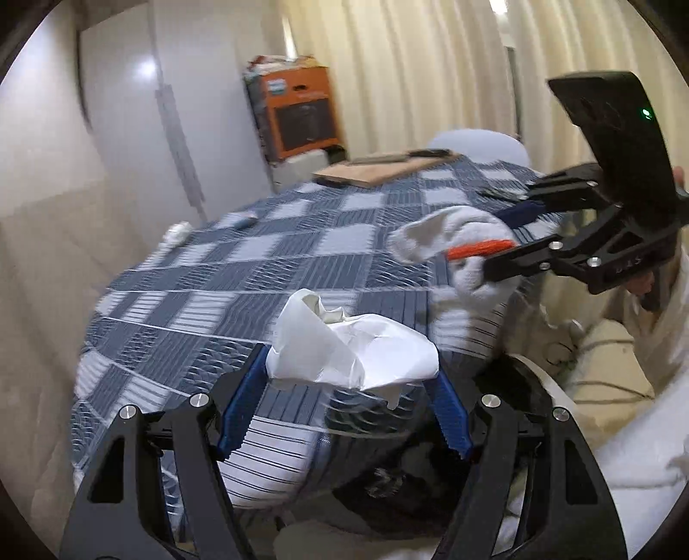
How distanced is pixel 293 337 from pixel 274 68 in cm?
170.2

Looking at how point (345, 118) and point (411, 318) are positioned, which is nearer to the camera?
point (411, 318)

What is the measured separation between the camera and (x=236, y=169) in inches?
59.33

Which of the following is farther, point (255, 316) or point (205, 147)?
point (205, 147)

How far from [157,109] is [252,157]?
746 mm

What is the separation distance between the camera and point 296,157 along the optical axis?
4.714ft

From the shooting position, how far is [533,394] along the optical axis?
0.218 metres

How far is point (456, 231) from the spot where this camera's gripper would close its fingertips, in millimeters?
114

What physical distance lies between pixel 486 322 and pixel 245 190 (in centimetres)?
172.3

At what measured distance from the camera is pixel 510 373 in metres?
0.252

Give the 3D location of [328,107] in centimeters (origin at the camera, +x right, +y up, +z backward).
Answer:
(-8.7, 109.1, -140.2)

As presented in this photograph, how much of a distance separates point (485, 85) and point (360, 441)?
1.192m

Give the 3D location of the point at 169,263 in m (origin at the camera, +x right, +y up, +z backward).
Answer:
(-0.346, 0.035, -0.444)

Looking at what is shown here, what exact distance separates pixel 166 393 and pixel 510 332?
35.1 centimetres

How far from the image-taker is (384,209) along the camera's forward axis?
434 millimetres

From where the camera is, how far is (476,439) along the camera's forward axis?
6.0cm

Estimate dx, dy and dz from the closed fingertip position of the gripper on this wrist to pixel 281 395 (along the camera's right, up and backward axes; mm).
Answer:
(-47, -52, -55)

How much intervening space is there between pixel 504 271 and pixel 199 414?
165 millimetres

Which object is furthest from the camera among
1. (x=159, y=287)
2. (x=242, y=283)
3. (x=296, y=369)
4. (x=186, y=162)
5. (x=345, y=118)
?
(x=345, y=118)

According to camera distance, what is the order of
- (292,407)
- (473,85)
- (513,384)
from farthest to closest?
(473,85), (513,384), (292,407)

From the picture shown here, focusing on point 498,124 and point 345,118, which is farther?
point 345,118

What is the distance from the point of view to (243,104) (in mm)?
1332

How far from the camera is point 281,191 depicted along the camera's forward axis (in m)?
0.657

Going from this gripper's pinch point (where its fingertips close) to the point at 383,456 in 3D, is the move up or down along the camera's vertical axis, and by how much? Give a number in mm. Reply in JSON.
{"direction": "down", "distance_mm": 85}

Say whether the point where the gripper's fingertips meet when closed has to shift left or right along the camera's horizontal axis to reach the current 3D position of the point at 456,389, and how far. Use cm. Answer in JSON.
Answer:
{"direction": "right", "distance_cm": 4.1}

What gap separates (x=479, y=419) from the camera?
6.7cm

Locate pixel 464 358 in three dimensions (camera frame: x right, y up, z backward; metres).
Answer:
(0.098, -0.061, -0.190)
